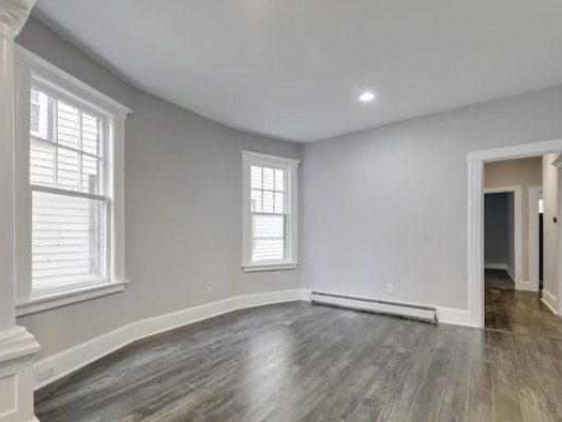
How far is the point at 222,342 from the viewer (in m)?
3.44

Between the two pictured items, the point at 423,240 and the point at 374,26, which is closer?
the point at 374,26

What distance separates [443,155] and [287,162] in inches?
94.5

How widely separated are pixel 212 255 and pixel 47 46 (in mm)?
2868

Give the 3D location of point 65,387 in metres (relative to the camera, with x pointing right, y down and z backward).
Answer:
(-1.62, 1.33, -2.45)

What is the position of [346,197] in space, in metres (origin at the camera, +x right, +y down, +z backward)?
(1.02, -0.21, -5.12)

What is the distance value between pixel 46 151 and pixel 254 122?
8.57 ft

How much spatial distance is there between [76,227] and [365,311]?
377 centimetres

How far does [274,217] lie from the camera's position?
548cm

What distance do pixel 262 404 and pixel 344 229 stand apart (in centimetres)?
326

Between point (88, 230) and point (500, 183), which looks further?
point (500, 183)

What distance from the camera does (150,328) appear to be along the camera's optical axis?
363 centimetres

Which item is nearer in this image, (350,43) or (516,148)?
(350,43)

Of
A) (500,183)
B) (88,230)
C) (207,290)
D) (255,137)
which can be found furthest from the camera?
(500,183)

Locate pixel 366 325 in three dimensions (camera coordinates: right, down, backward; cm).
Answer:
(107, 143, -409)

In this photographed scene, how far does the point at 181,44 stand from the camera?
105 inches

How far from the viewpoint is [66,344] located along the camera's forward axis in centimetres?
269

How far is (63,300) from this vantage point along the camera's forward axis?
2.65 m

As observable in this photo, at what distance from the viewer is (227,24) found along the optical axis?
241 centimetres

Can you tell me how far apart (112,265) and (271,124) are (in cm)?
277

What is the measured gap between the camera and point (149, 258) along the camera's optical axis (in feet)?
11.9

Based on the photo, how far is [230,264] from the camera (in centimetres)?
478

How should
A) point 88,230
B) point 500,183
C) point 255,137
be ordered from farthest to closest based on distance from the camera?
point 500,183 > point 255,137 > point 88,230
